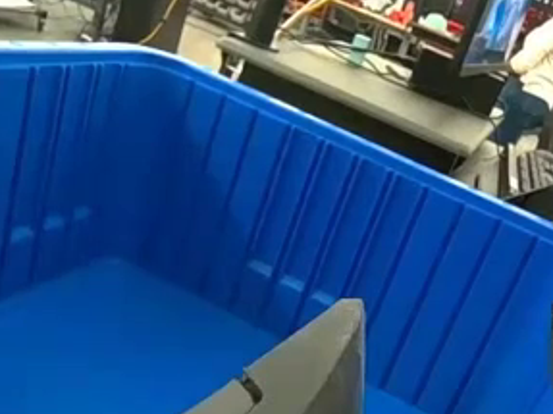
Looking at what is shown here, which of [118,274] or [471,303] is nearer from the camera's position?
[471,303]

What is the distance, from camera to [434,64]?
1207 mm

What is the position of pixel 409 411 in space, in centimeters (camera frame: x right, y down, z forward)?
(11.6, 17.9, 53.0)

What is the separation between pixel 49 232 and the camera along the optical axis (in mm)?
543

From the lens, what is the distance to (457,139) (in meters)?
0.951

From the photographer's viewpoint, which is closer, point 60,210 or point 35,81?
point 35,81

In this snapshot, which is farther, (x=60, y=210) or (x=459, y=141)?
(x=459, y=141)

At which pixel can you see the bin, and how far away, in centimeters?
(340, 241), 53.1 centimeters

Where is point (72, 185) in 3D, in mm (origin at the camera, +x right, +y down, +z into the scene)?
(-159, -17, 543)

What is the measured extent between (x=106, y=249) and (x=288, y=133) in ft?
0.691

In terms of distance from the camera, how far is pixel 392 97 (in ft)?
3.548

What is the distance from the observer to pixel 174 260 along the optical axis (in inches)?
24.01

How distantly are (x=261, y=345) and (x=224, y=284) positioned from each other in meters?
0.068

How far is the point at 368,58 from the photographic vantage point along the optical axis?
1406 millimetres

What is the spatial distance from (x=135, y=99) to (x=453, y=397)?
1.220ft

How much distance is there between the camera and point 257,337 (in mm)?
574

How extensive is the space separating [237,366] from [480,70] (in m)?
0.784

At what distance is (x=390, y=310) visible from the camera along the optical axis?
0.527 m
